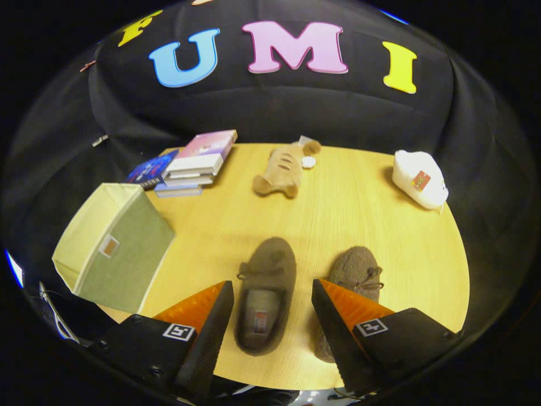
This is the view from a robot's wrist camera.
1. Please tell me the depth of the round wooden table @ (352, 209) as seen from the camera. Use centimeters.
~40.5 cm
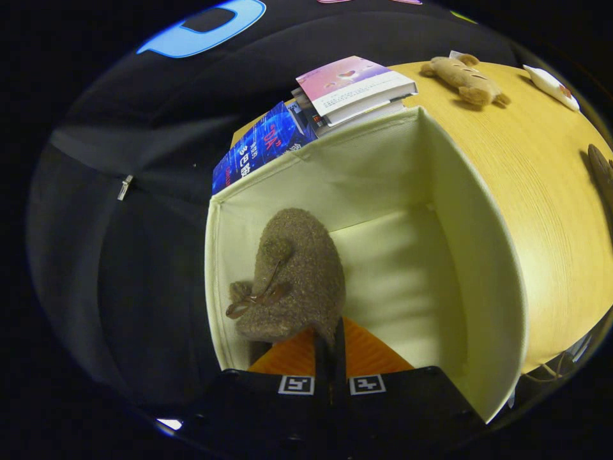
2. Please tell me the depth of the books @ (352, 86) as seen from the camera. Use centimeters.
~25.6 cm
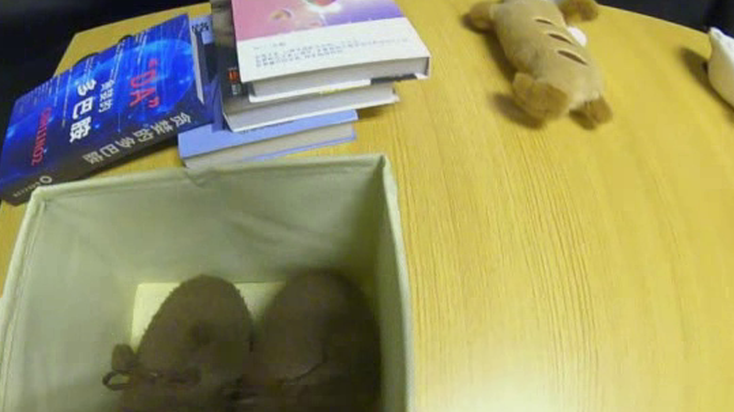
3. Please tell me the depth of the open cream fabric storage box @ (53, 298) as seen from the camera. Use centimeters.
~20.9 cm
